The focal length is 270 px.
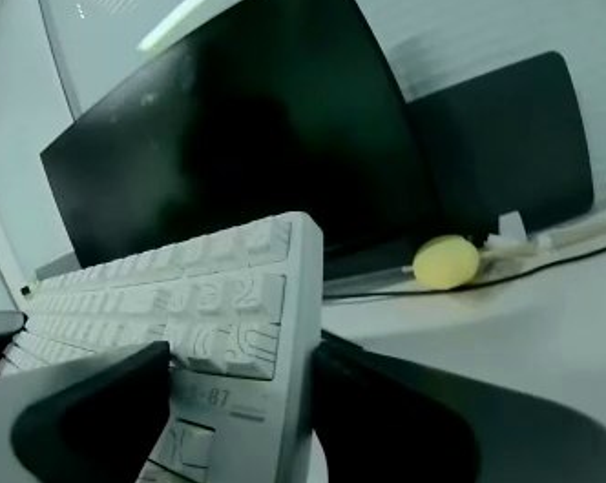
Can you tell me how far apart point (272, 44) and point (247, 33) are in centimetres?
4.2

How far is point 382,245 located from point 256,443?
0.345 metres

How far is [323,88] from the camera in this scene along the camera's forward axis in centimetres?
34.0

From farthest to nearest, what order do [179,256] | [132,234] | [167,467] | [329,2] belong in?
1. [132,234]
2. [329,2]
3. [179,256]
4. [167,467]

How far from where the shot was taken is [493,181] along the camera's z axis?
37.7 cm

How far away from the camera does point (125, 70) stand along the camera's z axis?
501 millimetres

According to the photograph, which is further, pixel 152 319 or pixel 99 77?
pixel 99 77

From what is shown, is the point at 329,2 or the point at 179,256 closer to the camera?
the point at 179,256

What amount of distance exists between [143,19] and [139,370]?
2.394 ft

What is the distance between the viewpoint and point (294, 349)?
0.273 ft

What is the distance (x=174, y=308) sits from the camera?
100 mm

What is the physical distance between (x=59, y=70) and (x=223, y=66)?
28.04 inches

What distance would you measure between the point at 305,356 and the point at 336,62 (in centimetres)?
36.5

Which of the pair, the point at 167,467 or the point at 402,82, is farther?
the point at 402,82

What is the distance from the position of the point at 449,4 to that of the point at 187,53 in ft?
1.381

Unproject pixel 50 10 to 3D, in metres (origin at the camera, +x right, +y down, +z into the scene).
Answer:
(-0.777, -0.754, 0.471)

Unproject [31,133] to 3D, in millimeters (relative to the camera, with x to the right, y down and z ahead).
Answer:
(-967, -384, 655)

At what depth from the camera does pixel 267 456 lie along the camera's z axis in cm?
7.0

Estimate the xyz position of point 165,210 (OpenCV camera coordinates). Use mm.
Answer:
(-228, -50, 419)

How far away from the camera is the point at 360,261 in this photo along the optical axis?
0.406 meters

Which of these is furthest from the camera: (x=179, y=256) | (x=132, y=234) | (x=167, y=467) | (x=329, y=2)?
(x=132, y=234)

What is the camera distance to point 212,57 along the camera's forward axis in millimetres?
337

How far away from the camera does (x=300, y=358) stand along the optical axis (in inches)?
3.33
